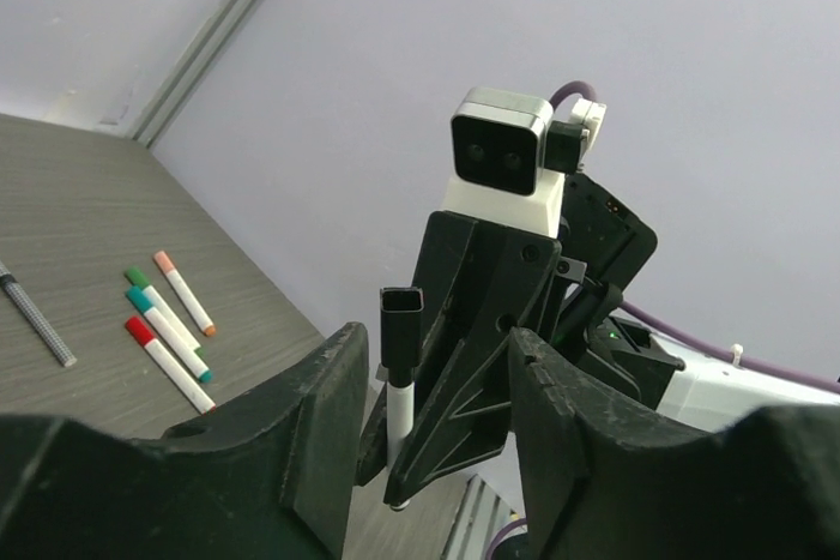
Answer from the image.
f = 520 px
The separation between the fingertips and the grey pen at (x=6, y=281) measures 441 mm.
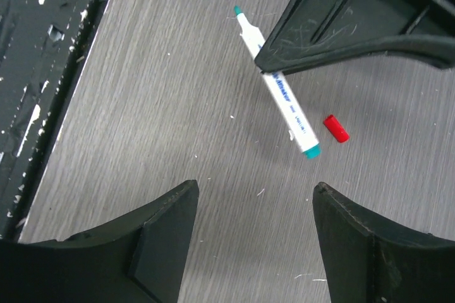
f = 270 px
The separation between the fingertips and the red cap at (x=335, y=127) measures 163 mm.
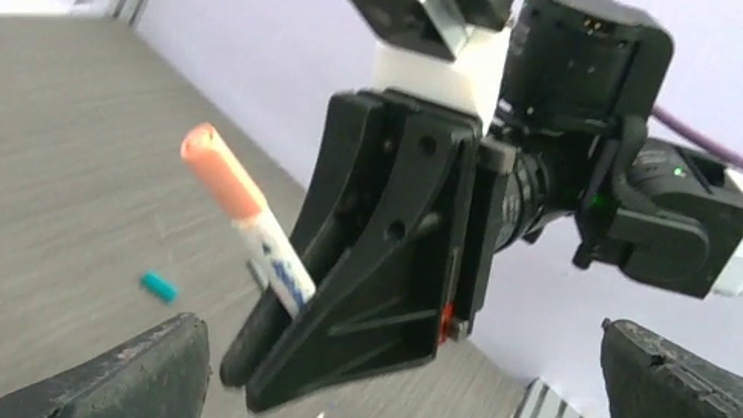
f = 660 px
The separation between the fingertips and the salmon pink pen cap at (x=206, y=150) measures 79 mm.
